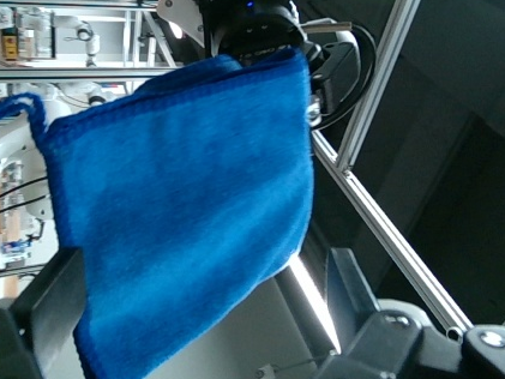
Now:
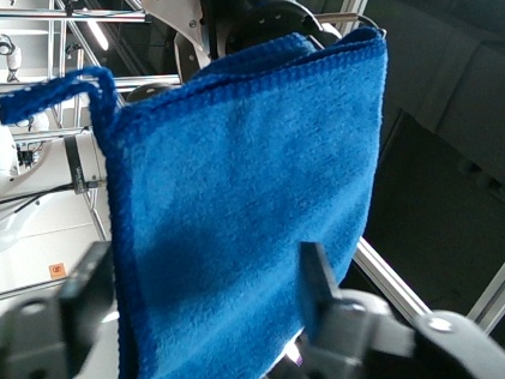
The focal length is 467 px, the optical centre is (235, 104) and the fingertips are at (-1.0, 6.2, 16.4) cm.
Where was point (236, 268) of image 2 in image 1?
[158, 242]
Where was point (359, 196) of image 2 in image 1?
[294, 190]
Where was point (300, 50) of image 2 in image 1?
[219, 70]
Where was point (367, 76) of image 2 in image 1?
[283, 90]
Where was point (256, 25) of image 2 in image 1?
[243, 34]
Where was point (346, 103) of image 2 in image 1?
[262, 112]
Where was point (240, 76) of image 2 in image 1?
[159, 93]
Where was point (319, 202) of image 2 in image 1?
[241, 193]
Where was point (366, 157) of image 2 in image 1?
[292, 157]
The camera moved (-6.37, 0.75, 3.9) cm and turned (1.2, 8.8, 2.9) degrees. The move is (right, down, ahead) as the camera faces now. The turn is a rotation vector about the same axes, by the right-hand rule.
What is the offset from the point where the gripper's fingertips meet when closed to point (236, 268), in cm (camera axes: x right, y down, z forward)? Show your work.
Match in image 1: (158, 242)
Lens distortion: small
With the camera's turn undone = (158, 242) rotated by (-1.2, -8.8, -2.9) degrees = (89, 264)
Parallax in x = 89 − 236 = -147 px
Pixels from centre = 89 − 235 = -146 px
Depth = (focal length × move right − pixels from centre × move ahead) / parallax = (467 × (-6.37) − (-146) × 3.9) / (-147) = (-2974.79 − (-569.4)) / (-147) = -2405.39 / (-147) = 16.4 cm
Right of the camera = (x − centre x) × depth / focal length = (236 − 235) × 16.4 / 467 = 0.0 cm
Down from the camera = (y − centre y) × depth / focal length = (268 − 104) × 16.4 / 467 = 5.8 cm
Offset = (right, down, depth) − fingertips = (0.0, 5.8, 16.4) − (-1.0, 6.2, 16.4) = (1.0, -0.4, 0.0) cm
If I closed now, would that point be between the fingertips? yes
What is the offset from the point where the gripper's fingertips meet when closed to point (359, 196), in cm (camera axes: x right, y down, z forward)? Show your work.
Match in image 1: (294, 190)
Lens distortion: small
With the camera's turn undone = (294, 190) rotated by (-1.2, -8.8, -2.9) degrees = (227, 198)
Parallax in x = 227 − 359 = -132 px
Pixels from centre = 227 − 235 = -8 px
Depth = (focal length × move right − pixels from centre × move ahead) / parallax = (467 × (-6.37) − (-8) × 3.9) / (-132) = (-2974.79 − (-31.2)) / (-132) = -2943.59 / (-132) = 22.3 cm
Right of the camera = (x − centre x) × depth / focal length = (359 − 235) × 22.3 / 467 = 5.9 cm
Down from the camera = (y − centre y) × depth / focal length = (196 − 104) × 22.3 / 467 = 4.4 cm
Offset = (right, down, depth) − fingertips = (5.9, 4.4, 22.3) − (-1.0, 6.2, 16.4) = (6.9, -1.8, 5.9) cm
If I closed now, would that point be between the fingertips? no
